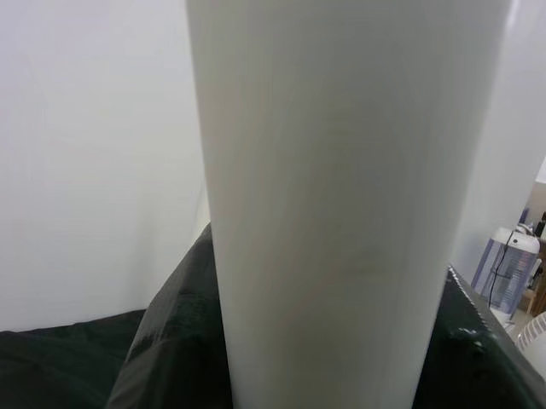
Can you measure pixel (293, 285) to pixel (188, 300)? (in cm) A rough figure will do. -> 2 centimeters
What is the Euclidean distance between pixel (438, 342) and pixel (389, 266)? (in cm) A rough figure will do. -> 2 centimeters
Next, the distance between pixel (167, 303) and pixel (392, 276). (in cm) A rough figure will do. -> 4 centimeters
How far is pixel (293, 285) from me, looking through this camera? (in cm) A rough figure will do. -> 6 centimeters
